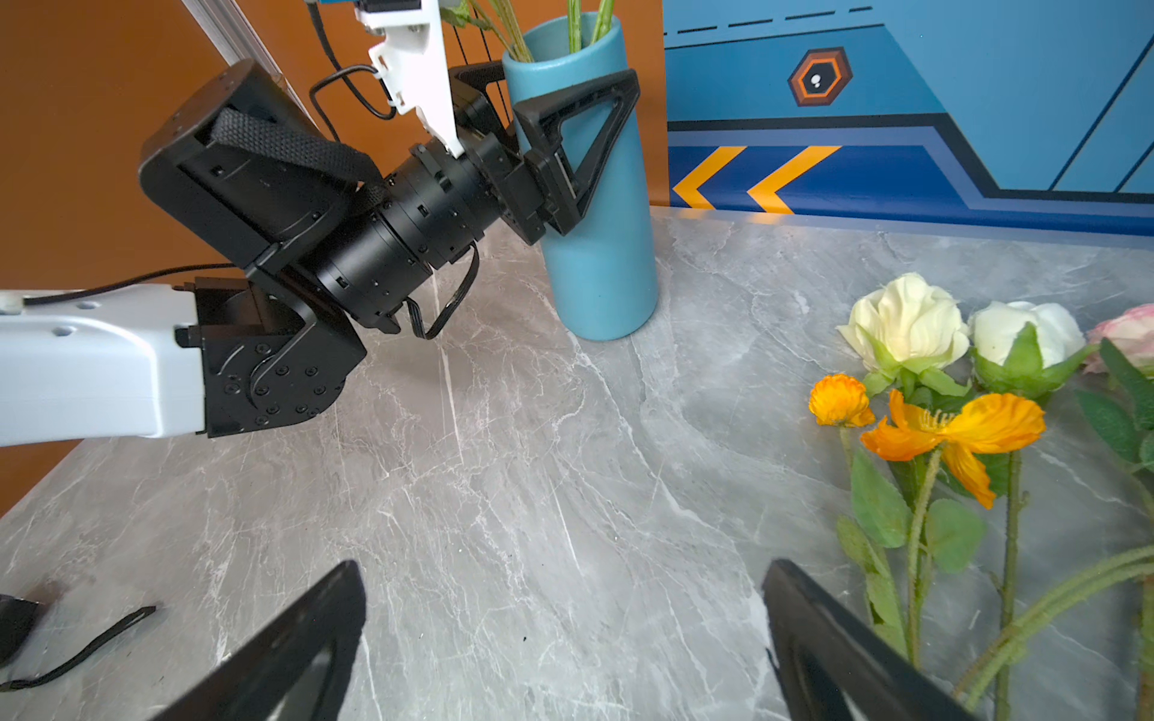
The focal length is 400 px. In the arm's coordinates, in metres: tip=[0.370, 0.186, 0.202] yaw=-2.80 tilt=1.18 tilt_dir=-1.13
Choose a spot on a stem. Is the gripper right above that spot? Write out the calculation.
Stem: at (935, 456)
Going straight down, the gripper lands at: (638, 656)
Gap right in the image ≈ 0.170 m
Gap up in the image ≈ 0.072 m
Image right, in the arm's axes = (cos(yaw), sin(yaw)) = (cos(-2.80), sin(-2.80)) = (-0.942, -0.335)
Image up, in the arm's axes = (-sin(yaw), cos(yaw)) = (0.335, -0.942)
Move = gap right × image right + gap up × image up = 0.170 × (-0.942, -0.335) + 0.072 × (0.335, -0.942) = (-0.136, -0.125) m
Target = tip + move = (0.370, 0.186) + (-0.136, -0.125) = (0.234, 0.061) m
Length of the move = √((-0.136)² + (-0.125)²) = 0.185 m
Lined up (within 0.02 m)? 0.185 ≥ 0.02, so no
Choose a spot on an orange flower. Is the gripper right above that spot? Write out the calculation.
Orange flower: at (839, 401)
Going straight down, the gripper lands at: (638, 656)
Gap right in the image ≈ 0.151 m
Gap up in the image ≈ 0.123 m
Image right, in the arm's axes = (cos(yaw), sin(yaw)) = (cos(-2.80), sin(-2.80)) = (-0.942, -0.335)
Image up, in the arm's axes = (-sin(yaw), cos(yaw)) = (0.335, -0.942)
Move = gap right × image right + gap up × image up = 0.151 × (-0.942, -0.335) + 0.123 × (0.335, -0.942) = (-0.101, -0.166) m
Target = tip + move = (0.370, 0.186) + (-0.101, -0.166) = (0.269, 0.020) m
Length of the move = √((-0.101)² + (-0.166)²) = 0.194 m
Lined up (within 0.02 m)? 0.194 ≥ 0.02, so no
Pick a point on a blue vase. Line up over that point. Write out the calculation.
Blue vase: at (598, 261)
Going straight down, the gripper lands at: (638, 656)
Gap right in the image ≈ 0.008 m (as if seen from straight overhead; perspective puts the point's pixel left of the landing spot)
Gap up in the image ≈ 0.222 m
Image right, in the arm's axes = (cos(yaw), sin(yaw)) = (cos(-2.80), sin(-2.80)) = (-0.942, -0.335)
Image up, in the arm's axes = (-sin(yaw), cos(yaw)) = (0.335, -0.942)
Move = gap right × image right + gap up × image up = 0.008 × (-0.942, -0.335) + 0.222 × (0.335, -0.942) = (0.067, -0.212) m
Target = tip + move = (0.370, 0.186) + (0.067, -0.212) = (0.437, -0.026) m
Length of the move = √(0.067² + (-0.212)²) = 0.222 m
Already lined up (within 0.02 m)? 0.222 ≥ 0.02, so no
